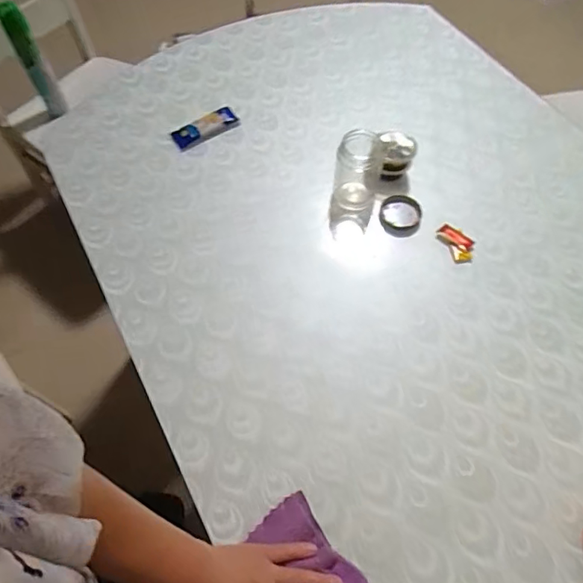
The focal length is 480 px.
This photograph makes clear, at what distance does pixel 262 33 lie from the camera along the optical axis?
0.977 metres

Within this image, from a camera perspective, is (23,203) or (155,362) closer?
(155,362)

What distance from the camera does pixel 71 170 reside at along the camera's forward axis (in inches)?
32.05

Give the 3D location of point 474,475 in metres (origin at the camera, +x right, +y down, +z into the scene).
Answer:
(0.215, 0.216, 0.563)

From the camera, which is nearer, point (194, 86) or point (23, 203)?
point (194, 86)

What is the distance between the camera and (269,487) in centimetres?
56.8

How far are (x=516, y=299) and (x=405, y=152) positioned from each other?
0.279 meters

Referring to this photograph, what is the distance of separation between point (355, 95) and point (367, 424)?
0.623 meters

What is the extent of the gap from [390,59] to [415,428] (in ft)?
2.428

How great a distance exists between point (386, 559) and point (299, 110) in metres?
0.745

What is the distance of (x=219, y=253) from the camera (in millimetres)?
731

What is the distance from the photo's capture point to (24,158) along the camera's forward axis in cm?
155.1

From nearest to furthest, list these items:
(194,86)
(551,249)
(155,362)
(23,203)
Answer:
(155,362) < (551,249) < (194,86) < (23,203)

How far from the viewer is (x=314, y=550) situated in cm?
51.6

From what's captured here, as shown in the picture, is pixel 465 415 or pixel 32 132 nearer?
pixel 465 415

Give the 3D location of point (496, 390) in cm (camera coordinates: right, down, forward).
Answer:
(26.3, 12.7, 61.5)

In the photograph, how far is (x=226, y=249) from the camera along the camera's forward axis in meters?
0.737

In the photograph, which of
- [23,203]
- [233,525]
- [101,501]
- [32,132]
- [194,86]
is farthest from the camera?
[23,203]

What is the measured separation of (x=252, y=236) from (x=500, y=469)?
465 mm

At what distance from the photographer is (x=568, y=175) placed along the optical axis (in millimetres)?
811

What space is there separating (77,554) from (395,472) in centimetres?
36.6

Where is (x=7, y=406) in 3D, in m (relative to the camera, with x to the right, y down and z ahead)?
(-0.211, 0.085, 0.357)

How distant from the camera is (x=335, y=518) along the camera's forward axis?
1.802ft
